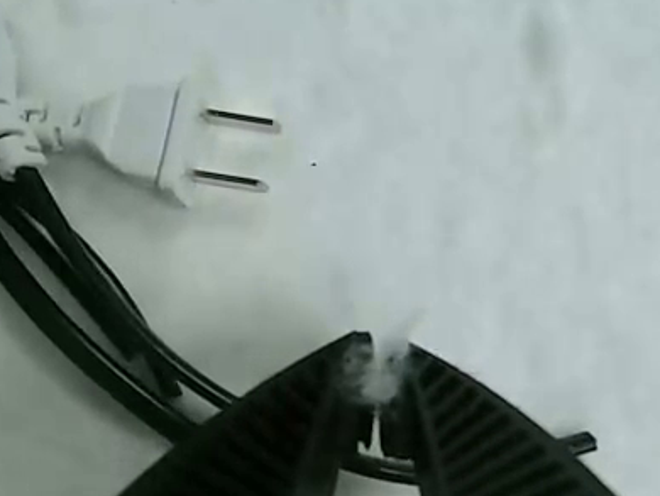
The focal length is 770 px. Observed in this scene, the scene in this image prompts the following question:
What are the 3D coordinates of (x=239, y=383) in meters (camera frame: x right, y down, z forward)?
(-0.017, 0.026, 0.152)

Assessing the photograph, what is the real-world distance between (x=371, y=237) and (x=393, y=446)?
0.152 feet

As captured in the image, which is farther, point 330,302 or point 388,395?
point 330,302

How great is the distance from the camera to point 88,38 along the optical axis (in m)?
0.17

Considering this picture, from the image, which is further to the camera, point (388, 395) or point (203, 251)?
point (203, 251)

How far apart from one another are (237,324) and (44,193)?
0.05 metres

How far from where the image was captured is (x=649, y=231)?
14.7 cm

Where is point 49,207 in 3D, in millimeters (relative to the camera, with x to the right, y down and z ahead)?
(-55, -8, 157)

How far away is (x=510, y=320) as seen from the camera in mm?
148

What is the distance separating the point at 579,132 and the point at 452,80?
29 millimetres

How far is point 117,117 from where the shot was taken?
0.526 ft

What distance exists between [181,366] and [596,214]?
0.09 meters

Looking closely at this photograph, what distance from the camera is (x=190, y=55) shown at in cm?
16.8

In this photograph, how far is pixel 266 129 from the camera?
162 millimetres

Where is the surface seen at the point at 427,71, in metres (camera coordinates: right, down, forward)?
(0.021, -0.037, 0.161)

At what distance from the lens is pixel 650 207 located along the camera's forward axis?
148mm

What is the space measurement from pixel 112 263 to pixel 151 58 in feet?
0.15

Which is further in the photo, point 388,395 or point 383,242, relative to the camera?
point 383,242

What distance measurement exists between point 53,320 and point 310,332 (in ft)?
0.16

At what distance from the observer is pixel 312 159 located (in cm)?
16.0

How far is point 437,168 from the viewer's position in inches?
6.14
